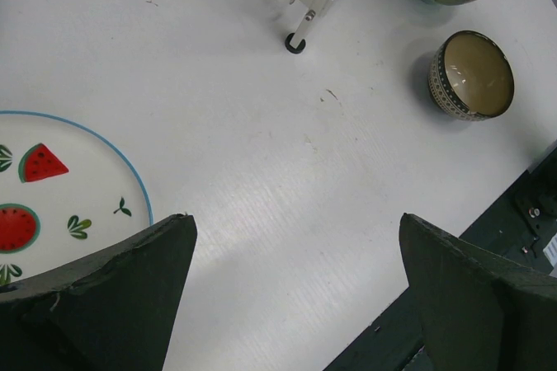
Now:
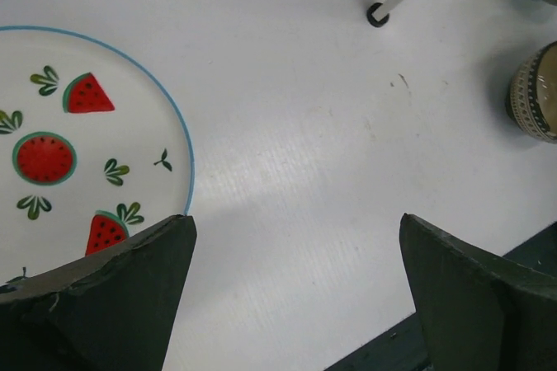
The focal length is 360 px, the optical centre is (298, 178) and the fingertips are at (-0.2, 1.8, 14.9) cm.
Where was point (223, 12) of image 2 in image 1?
[154, 68]
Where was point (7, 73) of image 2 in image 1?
out of view
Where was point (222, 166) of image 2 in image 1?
[179, 203]
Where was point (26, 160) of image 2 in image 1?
out of view
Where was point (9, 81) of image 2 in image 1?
out of view
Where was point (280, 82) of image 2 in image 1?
[218, 118]
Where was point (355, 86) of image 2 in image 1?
[288, 108]
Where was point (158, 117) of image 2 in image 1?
[110, 170]
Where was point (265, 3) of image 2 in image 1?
[191, 53]
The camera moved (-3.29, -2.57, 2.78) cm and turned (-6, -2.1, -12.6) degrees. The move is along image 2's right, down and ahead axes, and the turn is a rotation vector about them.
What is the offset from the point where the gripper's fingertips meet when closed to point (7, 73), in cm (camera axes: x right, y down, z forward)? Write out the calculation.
Match in image 1: out of view, so can't triangulate
Estimated depth ~ 25.8 cm
Right of the camera ~ -21.2 cm
Down from the camera ~ -7.6 cm
Offset = (right, down, depth) - fingertips = (-21.2, -7.6, 25.8) - (-0.2, 1.8, 14.9) = (-21.0, -9.4, 10.9) cm
Between the fingers? no
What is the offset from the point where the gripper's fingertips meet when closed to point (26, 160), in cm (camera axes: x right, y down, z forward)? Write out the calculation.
Match in image 1: out of view, so can't triangulate
Estimated depth ~ 26.3 cm
Right of the camera ~ -20.2 cm
Down from the camera ~ -1.3 cm
Offset = (right, down, depth) - fingertips = (-20.2, -1.3, 26.3) - (-0.2, 1.8, 14.9) = (-20.0, -3.1, 11.4) cm
Between the fingers? no
